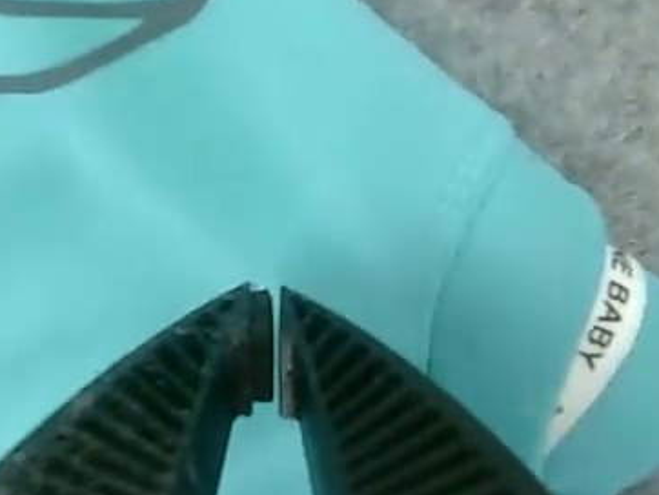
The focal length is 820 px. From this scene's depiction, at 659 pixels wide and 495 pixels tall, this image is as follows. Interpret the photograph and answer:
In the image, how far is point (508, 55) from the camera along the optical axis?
0.13 meters

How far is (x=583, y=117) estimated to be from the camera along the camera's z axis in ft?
0.44

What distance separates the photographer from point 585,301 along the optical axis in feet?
0.41

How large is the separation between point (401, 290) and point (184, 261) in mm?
35

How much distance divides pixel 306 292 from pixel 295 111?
2.9 cm

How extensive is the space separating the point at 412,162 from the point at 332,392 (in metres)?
0.04

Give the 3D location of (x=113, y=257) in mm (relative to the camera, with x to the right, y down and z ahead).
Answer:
(-34, 2, 132)

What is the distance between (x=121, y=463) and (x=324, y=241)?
0.05 m

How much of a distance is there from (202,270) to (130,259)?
12 millimetres

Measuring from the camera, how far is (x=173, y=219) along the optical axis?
13.0 centimetres

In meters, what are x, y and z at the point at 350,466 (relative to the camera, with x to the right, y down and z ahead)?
(0.002, 0.025, 0.096)

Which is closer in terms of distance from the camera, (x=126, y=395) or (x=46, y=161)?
(x=126, y=395)

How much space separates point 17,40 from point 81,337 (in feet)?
0.16

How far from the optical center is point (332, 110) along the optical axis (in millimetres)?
122

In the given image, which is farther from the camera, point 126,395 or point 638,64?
point 638,64

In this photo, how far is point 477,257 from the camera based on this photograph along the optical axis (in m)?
0.13

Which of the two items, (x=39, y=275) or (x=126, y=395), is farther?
(x=39, y=275)

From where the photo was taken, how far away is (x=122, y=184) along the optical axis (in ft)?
0.42

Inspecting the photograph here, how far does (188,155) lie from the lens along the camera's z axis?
0.13 meters

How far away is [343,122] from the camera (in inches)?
4.81

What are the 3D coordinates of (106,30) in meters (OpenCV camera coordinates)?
(-0.033, -0.032, 0.119)
